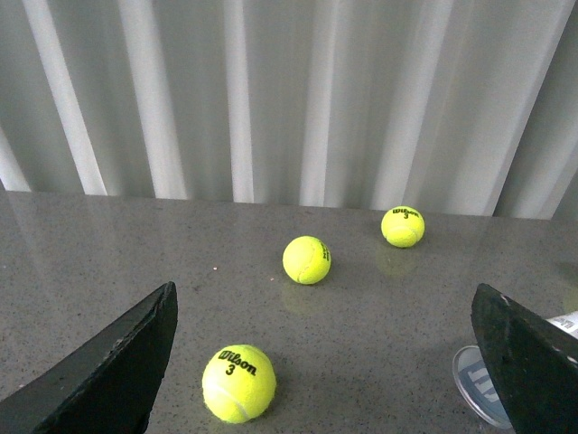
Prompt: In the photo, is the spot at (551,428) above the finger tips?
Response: no

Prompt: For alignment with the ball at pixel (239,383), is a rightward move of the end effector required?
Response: no

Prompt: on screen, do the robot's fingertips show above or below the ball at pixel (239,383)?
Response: above

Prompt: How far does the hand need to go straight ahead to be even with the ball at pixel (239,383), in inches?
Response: around 4.7 inches

